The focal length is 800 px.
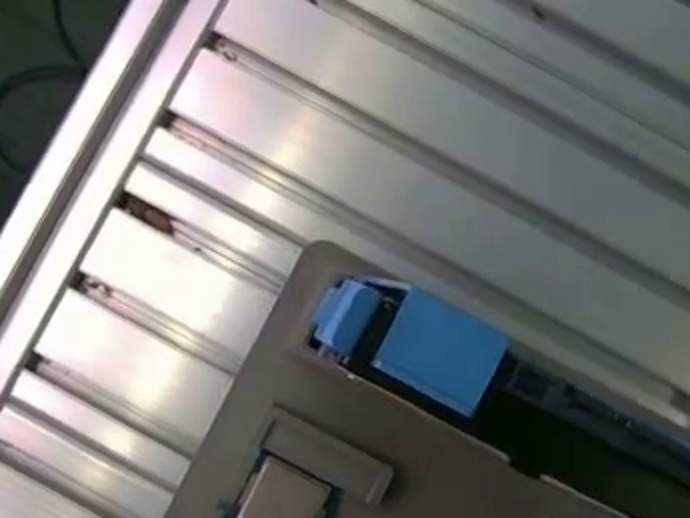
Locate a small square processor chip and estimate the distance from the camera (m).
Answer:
[283, 501], 0.319 m

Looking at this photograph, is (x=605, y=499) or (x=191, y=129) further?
(x=191, y=129)

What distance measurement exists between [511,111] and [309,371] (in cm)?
14.5

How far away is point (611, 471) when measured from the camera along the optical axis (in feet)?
0.617

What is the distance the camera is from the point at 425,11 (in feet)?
1.168

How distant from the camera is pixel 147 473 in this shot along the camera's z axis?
33.5cm

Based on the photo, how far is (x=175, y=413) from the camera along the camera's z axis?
13.26 inches

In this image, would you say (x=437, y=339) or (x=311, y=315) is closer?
(x=437, y=339)

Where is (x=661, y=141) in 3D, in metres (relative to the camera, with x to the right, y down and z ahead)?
(0.139, -0.052, 0.356)

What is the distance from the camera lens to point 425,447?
331 millimetres

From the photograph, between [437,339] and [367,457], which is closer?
[437,339]

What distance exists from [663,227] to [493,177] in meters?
0.078

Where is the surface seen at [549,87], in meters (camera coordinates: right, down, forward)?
(0.089, -0.075, 0.356)

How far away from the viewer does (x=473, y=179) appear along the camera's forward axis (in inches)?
13.92

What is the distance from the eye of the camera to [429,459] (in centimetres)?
33.0

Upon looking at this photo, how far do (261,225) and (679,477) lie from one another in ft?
0.677

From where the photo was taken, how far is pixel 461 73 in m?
0.356

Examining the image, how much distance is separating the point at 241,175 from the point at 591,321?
0.165 meters
